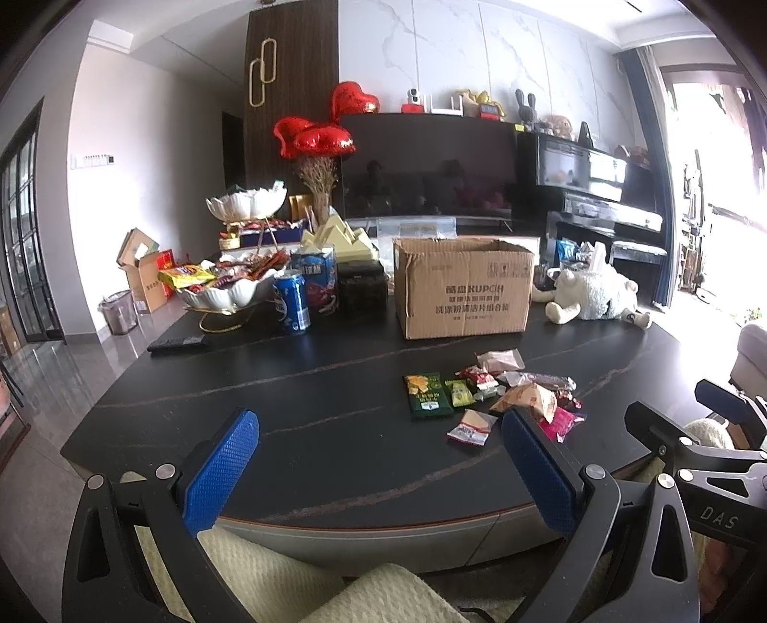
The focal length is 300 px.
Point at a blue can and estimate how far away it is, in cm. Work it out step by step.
Location: (291, 305)
Edges: (275, 303), (306, 300)
Size in pixels = √((306 − 275)² + (303 − 300)²) = 31 px
Real size ≈ 5.8 cm
Depth = focal length × real size ÷ size in pixels = 300 × 5.8 ÷ 31 = 56.1 cm
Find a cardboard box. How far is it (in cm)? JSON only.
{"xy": [461, 286], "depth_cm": 46.2}
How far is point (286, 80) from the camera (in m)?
1.38
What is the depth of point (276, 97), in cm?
143.2
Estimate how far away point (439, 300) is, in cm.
47.1
